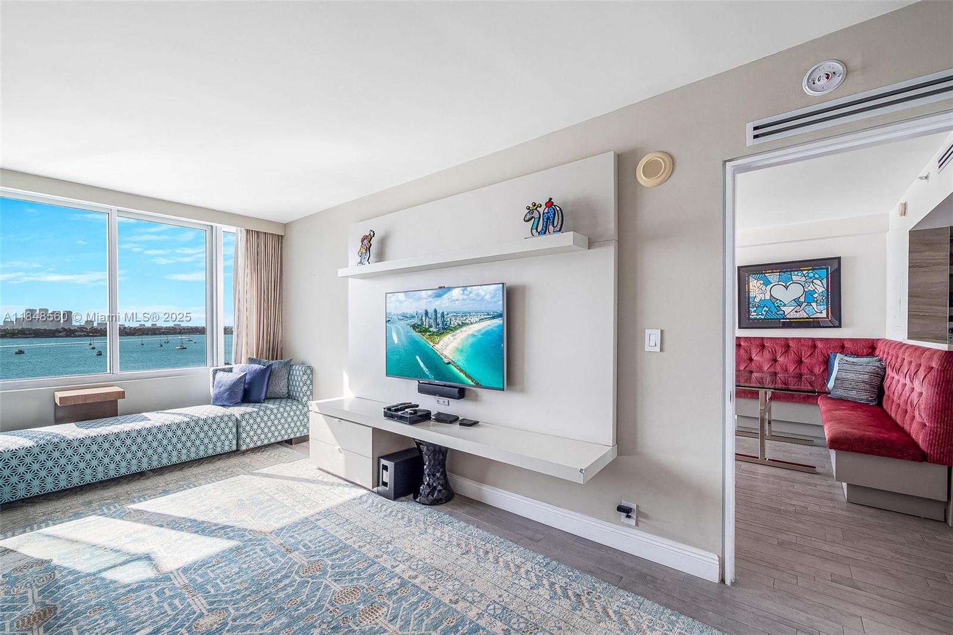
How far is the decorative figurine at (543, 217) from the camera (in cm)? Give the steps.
Endpoints: (523, 218), (564, 218)
Physical size ≈ 23.5 cm
Apparent size = 564 − 523 = 41 px
Focal length ≈ 370 px
Depth = focal length × physical size ÷ apparent size = 370 × 23.5 ÷ 41 = 212.1 cm
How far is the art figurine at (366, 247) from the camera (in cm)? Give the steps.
Endpoints: (370, 229), (364, 265)
Physical size ≈ 30.8 cm
Apparent size = √((370 − 364)² + (265 − 229)²) = 36 px
Depth = focal length × physical size ÷ apparent size = 370 × 30.8 ÷ 36 = 316.6 cm
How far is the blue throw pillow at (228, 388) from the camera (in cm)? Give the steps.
Endpoints: (211, 388), (244, 388)
Physical size ≈ 33.2 cm
Apparent size = 244 − 211 = 33 px
Depth = focal length × physical size ÷ apparent size = 370 × 33.2 ÷ 33 = 372.2 cm
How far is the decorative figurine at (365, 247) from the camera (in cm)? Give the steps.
Endpoints: (370, 229), (363, 265)
Physical size ≈ 30.9 cm
Apparent size = √((370 − 363)² + (265 − 229)²) = 37 px
Depth = focal length × physical size ÷ apparent size = 370 × 30.9 ÷ 37 = 309.0 cm
